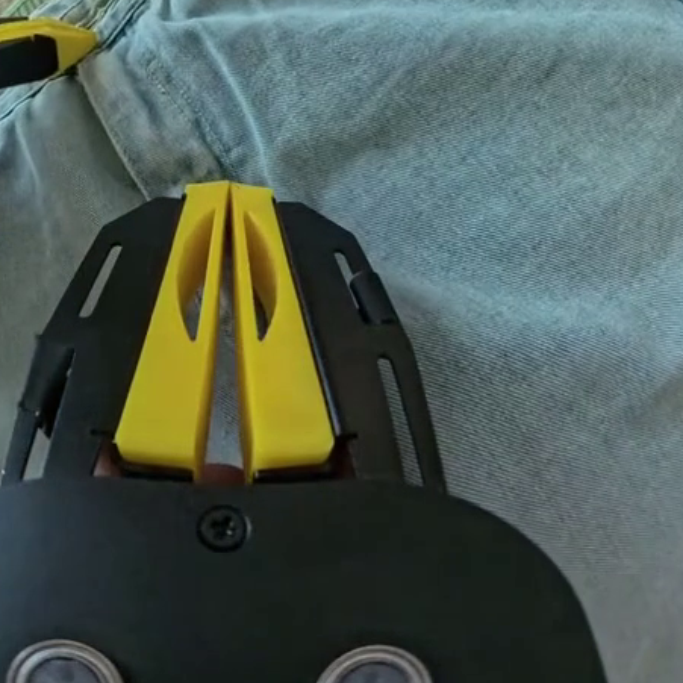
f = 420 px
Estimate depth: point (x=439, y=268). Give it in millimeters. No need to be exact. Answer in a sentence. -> Seen from the camera, point (x=439, y=268) lies at a depth of 172 mm.
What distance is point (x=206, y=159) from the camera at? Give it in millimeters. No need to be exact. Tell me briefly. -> Point (x=206, y=159) appears at a camera distance of 175 mm.
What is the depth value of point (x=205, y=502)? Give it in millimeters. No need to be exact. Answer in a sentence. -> The estimated depth of point (x=205, y=502) from the camera is 55 mm.
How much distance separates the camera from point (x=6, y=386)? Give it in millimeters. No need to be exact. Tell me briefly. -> Point (x=6, y=386) is at a depth of 197 mm.
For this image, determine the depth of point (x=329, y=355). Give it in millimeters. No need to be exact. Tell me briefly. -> The camera's distance to point (x=329, y=355) comes out to 81 mm.
